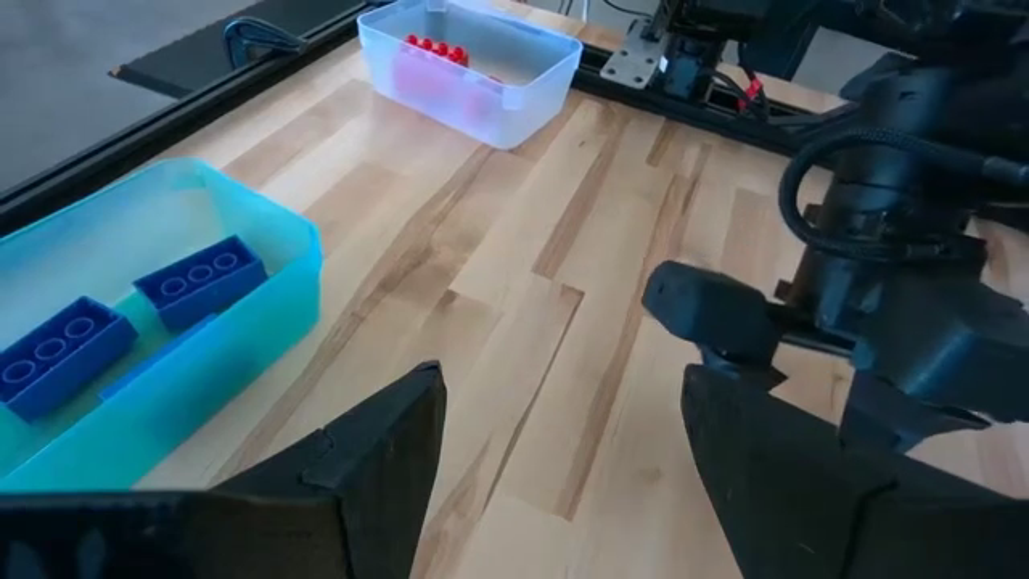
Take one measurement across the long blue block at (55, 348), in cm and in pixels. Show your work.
Actual size: about 4.1 cm
Opposite edges: (38, 325), (83, 386)
Size in pixels = sqrt((83 - 38)^2 + (386 - 325)^2) = 76 px
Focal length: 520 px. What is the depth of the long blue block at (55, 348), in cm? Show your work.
Distance from the camera = focal length * actual size / size in pixels = 520 * 4.1 / 76 = 28.1 cm
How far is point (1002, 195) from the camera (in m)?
0.188
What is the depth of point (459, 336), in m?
0.335
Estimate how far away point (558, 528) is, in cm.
26.5
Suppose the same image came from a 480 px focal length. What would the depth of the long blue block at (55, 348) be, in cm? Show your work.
Distance from the camera = focal length * actual size / size in pixels = 480 * 4.1 / 76 = 25.9 cm
